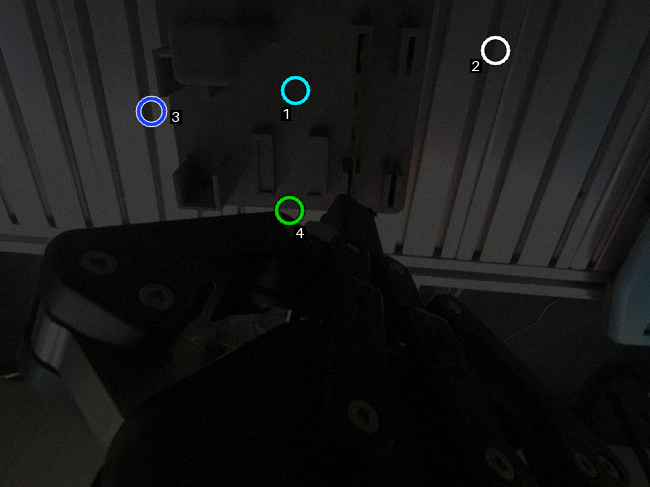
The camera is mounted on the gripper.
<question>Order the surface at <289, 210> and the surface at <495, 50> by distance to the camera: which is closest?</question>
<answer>surface at <495, 50></answer>
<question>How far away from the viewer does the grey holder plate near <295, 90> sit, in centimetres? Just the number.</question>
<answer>32.5</answer>
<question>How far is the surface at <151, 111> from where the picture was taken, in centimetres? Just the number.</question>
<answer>34.8</answer>
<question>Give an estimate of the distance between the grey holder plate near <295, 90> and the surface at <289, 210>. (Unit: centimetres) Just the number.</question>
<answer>11.4</answer>
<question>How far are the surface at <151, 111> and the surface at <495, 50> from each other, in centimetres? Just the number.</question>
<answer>28.8</answer>
